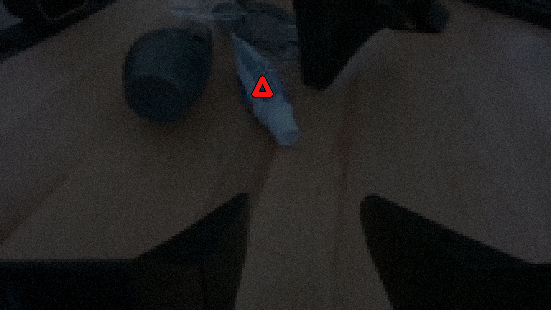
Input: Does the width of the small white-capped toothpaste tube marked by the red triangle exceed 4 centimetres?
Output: No
